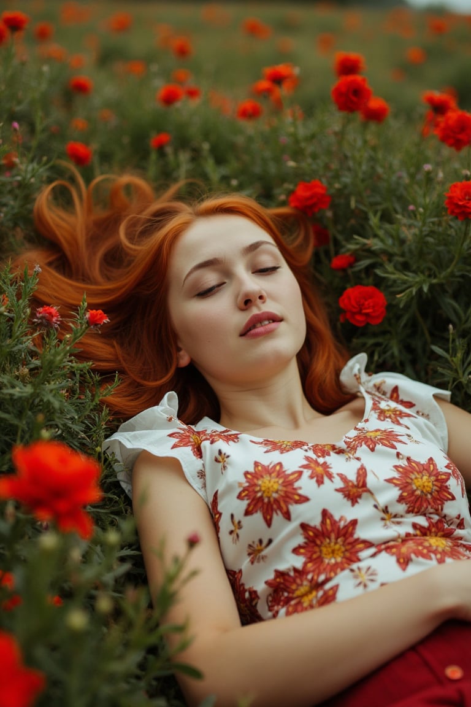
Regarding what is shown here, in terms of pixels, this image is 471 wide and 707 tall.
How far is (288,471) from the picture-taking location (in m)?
1.73

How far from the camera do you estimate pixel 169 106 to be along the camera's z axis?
3.29 m

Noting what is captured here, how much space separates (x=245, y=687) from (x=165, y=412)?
861 mm

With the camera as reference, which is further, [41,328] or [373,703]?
[41,328]

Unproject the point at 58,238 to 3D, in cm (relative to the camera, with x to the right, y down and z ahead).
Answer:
(-71, -46, 256)

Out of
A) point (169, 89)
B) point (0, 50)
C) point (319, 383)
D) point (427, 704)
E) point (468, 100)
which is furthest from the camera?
point (468, 100)

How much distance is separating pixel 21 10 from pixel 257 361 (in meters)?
5.64

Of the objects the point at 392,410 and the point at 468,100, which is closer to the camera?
the point at 392,410

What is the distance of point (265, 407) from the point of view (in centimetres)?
208

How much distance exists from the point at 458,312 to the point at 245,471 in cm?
108

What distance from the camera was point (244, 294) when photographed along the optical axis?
194 cm

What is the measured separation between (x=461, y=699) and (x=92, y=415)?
1.22 m

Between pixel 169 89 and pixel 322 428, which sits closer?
pixel 322 428

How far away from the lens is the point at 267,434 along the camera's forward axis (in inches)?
78.8

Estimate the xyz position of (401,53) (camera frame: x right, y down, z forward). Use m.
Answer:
(1.81, -3.26, 6.96)

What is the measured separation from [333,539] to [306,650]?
0.35 metres

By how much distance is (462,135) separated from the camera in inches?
89.0

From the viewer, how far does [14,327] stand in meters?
1.68

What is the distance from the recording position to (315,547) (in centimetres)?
166

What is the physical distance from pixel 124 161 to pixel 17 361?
6.26 feet

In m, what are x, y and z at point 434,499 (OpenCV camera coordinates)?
(0.56, 0.41, 1.79)

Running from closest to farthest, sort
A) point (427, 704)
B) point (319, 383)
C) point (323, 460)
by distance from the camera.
point (427, 704) < point (323, 460) < point (319, 383)

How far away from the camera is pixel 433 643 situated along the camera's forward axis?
146cm
